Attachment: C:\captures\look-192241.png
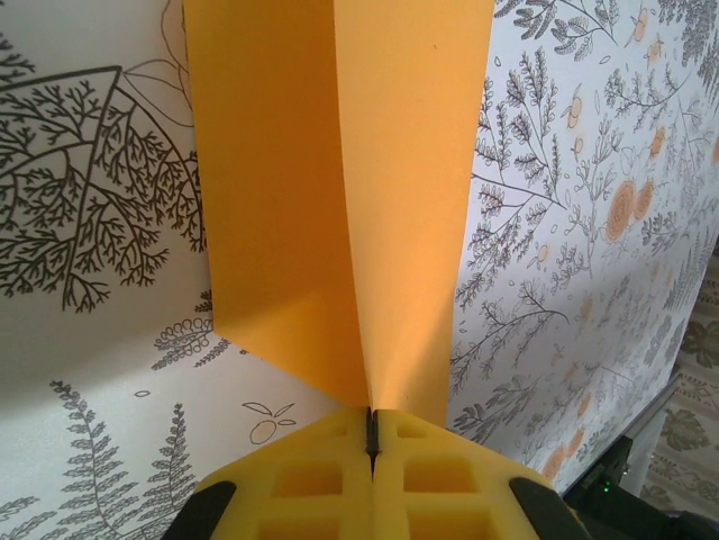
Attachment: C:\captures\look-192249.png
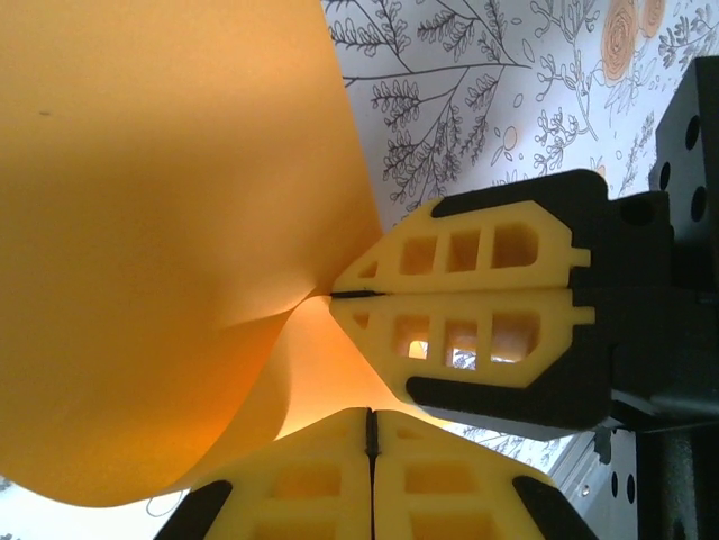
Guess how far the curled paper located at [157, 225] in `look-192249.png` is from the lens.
8.8 centimeters

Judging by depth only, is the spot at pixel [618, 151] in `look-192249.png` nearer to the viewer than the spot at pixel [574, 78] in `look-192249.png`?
No

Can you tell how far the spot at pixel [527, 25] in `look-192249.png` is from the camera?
15.5 centimeters

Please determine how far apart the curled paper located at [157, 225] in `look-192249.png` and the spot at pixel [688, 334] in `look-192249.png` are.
9.8 centimeters

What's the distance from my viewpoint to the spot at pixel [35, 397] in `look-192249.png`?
8.0 centimeters

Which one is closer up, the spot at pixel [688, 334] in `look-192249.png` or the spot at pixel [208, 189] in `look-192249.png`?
The spot at pixel [688, 334] in `look-192249.png`

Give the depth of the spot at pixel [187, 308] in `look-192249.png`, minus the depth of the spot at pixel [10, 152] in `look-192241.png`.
2.2 centimeters

